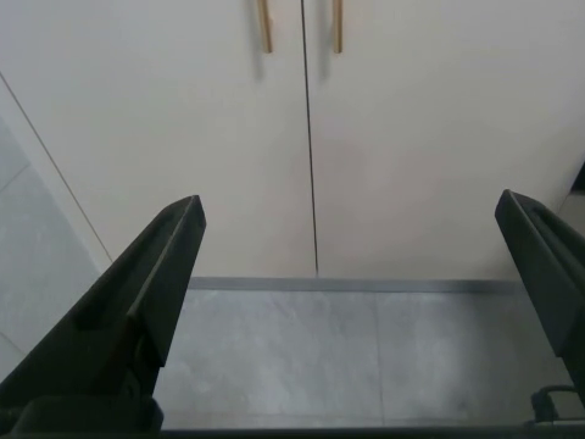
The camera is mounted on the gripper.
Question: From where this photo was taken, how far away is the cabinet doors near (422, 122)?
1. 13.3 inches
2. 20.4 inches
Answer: 2

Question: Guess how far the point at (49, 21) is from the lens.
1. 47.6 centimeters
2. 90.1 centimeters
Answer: 1

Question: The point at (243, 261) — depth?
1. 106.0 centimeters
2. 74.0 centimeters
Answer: 2

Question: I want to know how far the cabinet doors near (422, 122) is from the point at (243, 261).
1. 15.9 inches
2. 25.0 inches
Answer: 1

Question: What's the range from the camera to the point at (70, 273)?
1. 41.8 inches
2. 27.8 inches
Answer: 2

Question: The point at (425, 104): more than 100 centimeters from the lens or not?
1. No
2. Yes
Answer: 1

